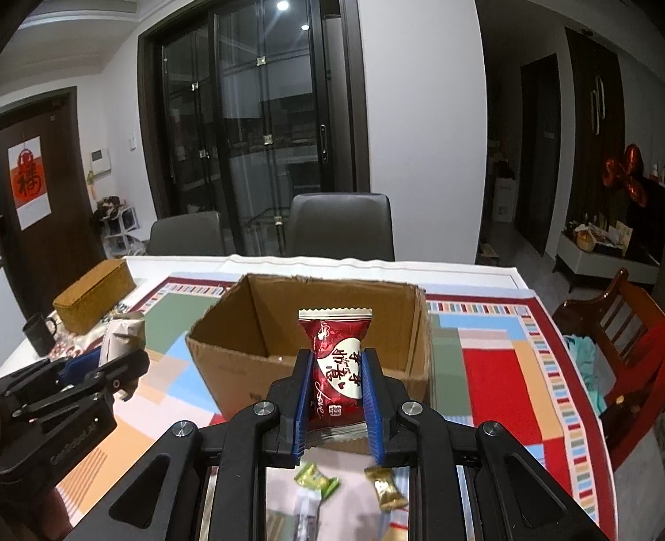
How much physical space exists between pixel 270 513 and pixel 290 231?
896 millimetres

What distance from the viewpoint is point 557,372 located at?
0.308 metres

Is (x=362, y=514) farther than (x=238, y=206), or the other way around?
(x=238, y=206)

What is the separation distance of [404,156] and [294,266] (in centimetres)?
87.0

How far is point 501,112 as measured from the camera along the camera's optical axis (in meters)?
2.629

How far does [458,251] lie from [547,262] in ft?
5.111

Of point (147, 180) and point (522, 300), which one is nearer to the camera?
point (522, 300)

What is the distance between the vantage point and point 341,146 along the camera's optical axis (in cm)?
135.5

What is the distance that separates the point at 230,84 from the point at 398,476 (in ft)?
6.159

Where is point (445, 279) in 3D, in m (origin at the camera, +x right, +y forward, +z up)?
(0.263, 0.597, -0.020)

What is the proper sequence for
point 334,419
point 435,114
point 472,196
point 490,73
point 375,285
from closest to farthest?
point 334,419
point 375,285
point 435,114
point 472,196
point 490,73

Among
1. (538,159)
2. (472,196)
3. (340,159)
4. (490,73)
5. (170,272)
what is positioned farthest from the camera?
(490,73)

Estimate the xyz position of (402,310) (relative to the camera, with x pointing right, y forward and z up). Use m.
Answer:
(0.086, 0.324, -0.048)

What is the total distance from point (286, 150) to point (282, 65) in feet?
1.718

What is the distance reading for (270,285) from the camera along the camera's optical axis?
0.358 meters

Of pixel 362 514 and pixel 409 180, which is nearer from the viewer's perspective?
pixel 362 514

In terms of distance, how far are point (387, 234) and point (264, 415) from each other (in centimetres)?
88.2

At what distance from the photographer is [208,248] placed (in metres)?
0.900

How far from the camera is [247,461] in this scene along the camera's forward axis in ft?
0.165

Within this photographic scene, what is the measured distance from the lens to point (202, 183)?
1714mm

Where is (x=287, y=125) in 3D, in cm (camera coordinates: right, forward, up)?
(-25.6, 137.7, 82.0)

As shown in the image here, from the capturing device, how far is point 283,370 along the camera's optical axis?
0.212 metres

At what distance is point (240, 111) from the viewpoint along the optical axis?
1386 millimetres
